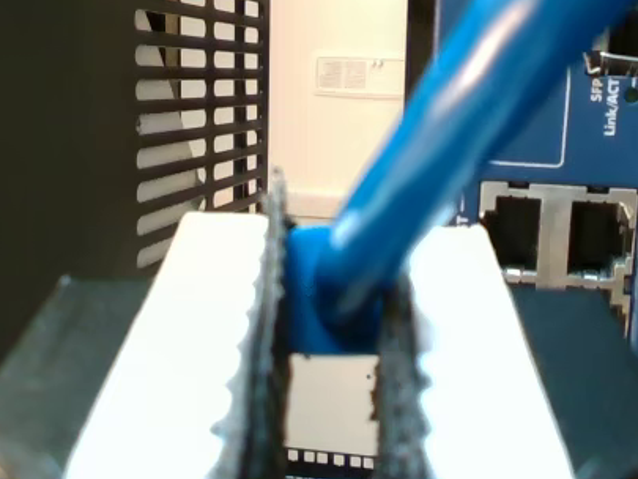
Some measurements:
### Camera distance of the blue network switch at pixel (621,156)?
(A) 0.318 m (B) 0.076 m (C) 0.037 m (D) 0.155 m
(D) 0.155 m

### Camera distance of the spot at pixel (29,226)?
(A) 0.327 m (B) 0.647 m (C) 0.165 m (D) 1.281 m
(A) 0.327 m

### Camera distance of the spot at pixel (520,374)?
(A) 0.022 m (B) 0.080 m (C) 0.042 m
(B) 0.080 m

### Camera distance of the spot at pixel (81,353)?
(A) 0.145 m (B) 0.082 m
(B) 0.082 m

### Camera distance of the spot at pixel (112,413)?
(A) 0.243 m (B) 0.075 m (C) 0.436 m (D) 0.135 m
(B) 0.075 m

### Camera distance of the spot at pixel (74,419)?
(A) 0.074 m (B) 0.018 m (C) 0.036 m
(A) 0.074 m

